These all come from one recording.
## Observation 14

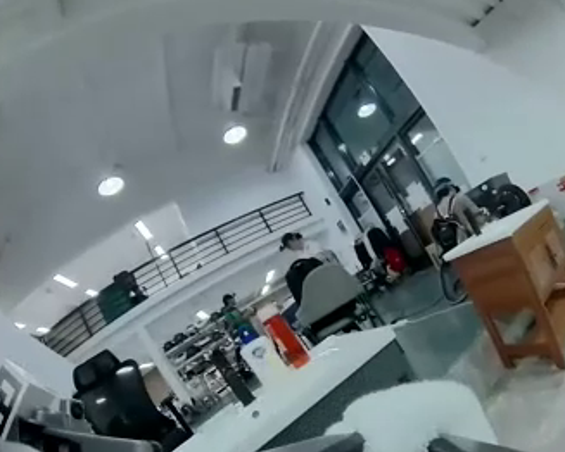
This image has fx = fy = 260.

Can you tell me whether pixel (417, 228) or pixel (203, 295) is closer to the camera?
pixel (417, 228)
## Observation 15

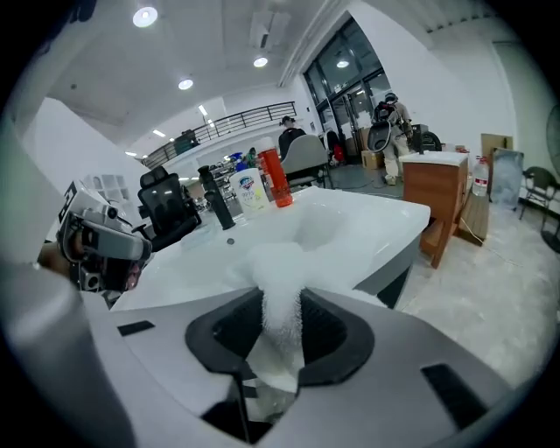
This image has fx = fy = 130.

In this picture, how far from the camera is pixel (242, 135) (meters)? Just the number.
5.13
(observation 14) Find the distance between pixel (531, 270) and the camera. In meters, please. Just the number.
0.75
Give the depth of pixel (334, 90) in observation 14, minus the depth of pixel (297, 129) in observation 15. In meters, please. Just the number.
4.99
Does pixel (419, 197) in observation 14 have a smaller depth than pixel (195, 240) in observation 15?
No.
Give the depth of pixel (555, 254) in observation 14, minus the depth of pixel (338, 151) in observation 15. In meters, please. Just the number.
-3.49
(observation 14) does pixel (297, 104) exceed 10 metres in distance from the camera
No.
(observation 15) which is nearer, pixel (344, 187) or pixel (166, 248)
pixel (166, 248)
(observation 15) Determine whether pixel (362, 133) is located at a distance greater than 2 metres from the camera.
Yes.
